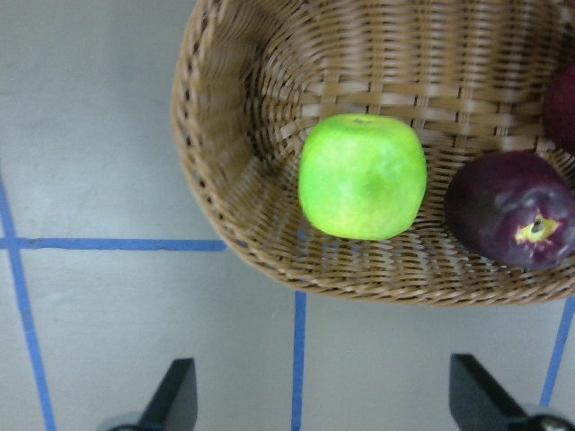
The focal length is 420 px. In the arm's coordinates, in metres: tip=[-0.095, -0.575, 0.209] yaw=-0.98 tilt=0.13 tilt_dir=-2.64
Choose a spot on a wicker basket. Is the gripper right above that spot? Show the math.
Wicker basket: at (460, 69)
Going straight down, the gripper lands at: (308, 252)
Offset right in the image ≈ 0.112 m
Offset up in the image ≈ 0.121 m
Image right, in the arm's axes = (cos(yaw), sin(yaw)) = (cos(-0.98), sin(-0.98)) = (0.557, -0.830)
Image up, in the arm's axes = (-sin(yaw), cos(yaw)) = (0.830, 0.557)
Move = offset right * image right + offset up * image up = 0.112 * (0.557, -0.830) + 0.121 * (0.830, 0.557) = (0.163, -0.026) m
Target = tip + move = (-0.095, -0.575) + (0.163, -0.026) = (0.068, -0.601) m
Distance to move = sqrt(0.163^2 + (-0.026)^2) = 0.165 m
Lined up (within 0.02 m)? 0.165 >= 0.02, so no
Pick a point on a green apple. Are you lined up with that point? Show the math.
Green apple: at (362, 184)
Going straight down, the gripper lands at: (308, 252)
Offset right in the image ≈ 0.031 m
Offset up in the image ≈ 0.052 m
Image right, in the arm's axes = (cos(yaw), sin(yaw)) = (cos(-0.98), sin(-0.98)) = (0.557, -0.830)
Image up, in the arm's axes = (-sin(yaw), cos(yaw)) = (0.830, 0.557)
Move = offset right * image right + offset up * image up = 0.031 * (0.557, -0.830) + 0.052 * (0.830, 0.557) = (0.060, 0.003) m
Target = tip + move = (-0.095, -0.575) + (0.060, 0.003) = (-0.035, -0.572) m
Distance to move = sqrt(0.060^2 + 0.003^2) = 0.060 m
Lined up (within 0.02 m)? 0.060 >= 0.02, so no
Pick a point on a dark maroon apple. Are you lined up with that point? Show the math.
Dark maroon apple: at (509, 206)
Going straight down, the gripper lands at: (308, 252)
Offset right in the image ≈ 0.126 m
Offset up in the image ≈ 0.035 m
Image right, in the arm's axes = (cos(yaw), sin(yaw)) = (cos(-0.98), sin(-0.98)) = (0.557, -0.830)
Image up, in the arm's axes = (-sin(yaw), cos(yaw)) = (0.830, 0.557)
Move = offset right * image right + offset up * image up = 0.126 * (0.557, -0.830) + 0.035 * (0.830, 0.557) = (0.099, -0.085) m
Target = tip + move = (-0.095, -0.575) + (0.099, -0.085) = (0.004, -0.660) m
Distance to move = sqrt(0.099^2 + (-0.085)^2) = 0.130 m
Lined up (within 0.02 m)? 0.130 >= 0.02, so no
